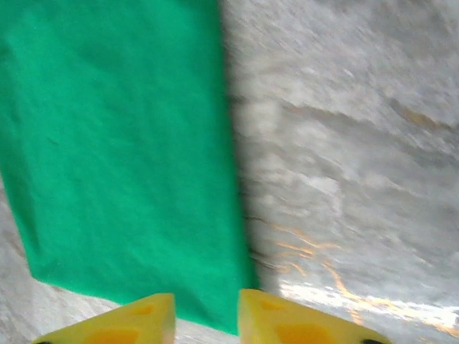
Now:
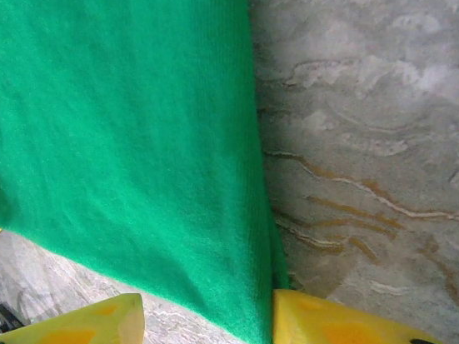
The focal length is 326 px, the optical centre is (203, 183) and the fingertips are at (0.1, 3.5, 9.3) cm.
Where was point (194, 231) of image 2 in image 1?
[203, 264]
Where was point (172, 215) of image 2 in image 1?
[188, 255]
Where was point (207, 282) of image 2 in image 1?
[211, 298]
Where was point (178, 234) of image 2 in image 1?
[191, 267]
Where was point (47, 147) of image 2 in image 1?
[99, 214]
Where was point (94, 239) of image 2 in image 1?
[128, 279]
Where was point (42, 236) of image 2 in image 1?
[80, 282]
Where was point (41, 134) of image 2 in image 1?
[94, 206]
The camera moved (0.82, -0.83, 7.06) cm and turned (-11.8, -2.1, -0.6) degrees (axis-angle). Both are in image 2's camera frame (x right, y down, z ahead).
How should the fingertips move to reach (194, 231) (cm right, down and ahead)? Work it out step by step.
Same point in image 1: (203, 264)
Lens distortion: small
With the camera's turn undone = (203, 264) rotated by (11.8, 2.1, 0.6) degrees = (214, 195)
Shift in y = 195 - 231 = -36 px
Pixels from centre = 195 - 183 = 12 px
Depth = (focal length * move down - pixels from centre * move ahead) / shift = (326 * (-0.83) - 12 * 7.06) / (-36) = (-270.58 - 84.72) / (-36) = -355.3 / (-36) = 9.9 cm
Right of the camera = (x - centre x) * depth / focal length = (194 - 203) * 9.9 / 326 = -0.3 cm
Down from the camera = (y - centre y) * depth / focal length = (231 - 183) * 9.9 / 326 = 1.5 cm
Offset = (right, down, depth) - fingertips = (-0.3, 1.5, 9.9) - (0.1, 3.5, 9.3) = (-0.4, -2.0, 0.6) cm
Between the fingers? maybe
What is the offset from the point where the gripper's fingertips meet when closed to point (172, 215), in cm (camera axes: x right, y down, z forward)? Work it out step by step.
Same point in image 1: (188, 255)
Lens distortion: small
With the camera's turn undone = (188, 255) rotated by (11.8, 2.1, 0.6) degrees = (200, 187)
Shift in x = 200 - 172 = 28 px
Pixels from centre = 200 - 203 = -3 px
Depth = (focal length * move right - pixels from centre * move ahead) / shift = (326 * 0.82 - (-3) * 7.06) / 28 = (267.32 - (-21.18)) / 28 = 288.5 / 28 = 10.3 cm
Right of the camera = (x - centre x) * depth / focal length = (172 - 203) * 10.3 / 326 = -1.0 cm
Down from the camera = (y - centre y) * depth / focal length = (215 - 183) * 10.3 / 326 = 1.0 cm
Offset = (right, down, depth) - fingertips = (-1.0, 1.0, 10.3) - (0.1, 3.5, 9.3) = (-1.1, -2.5, 1.0) cm
Between the fingers? no
